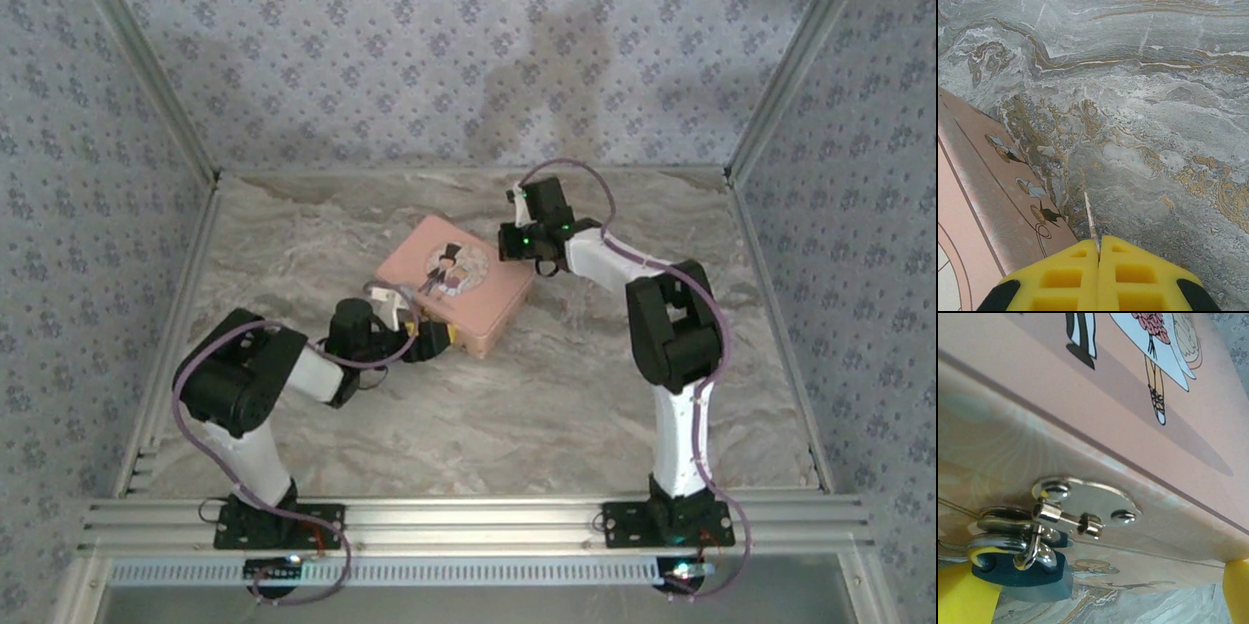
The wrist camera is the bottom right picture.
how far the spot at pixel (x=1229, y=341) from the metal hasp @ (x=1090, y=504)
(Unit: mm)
736 millimetres

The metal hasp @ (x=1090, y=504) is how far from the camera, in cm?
6.0 centimetres

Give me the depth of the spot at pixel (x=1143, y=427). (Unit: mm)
64 millimetres

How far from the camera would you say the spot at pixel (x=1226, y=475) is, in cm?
8.8 centimetres

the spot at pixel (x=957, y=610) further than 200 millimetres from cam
No

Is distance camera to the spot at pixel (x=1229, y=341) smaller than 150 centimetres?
Yes

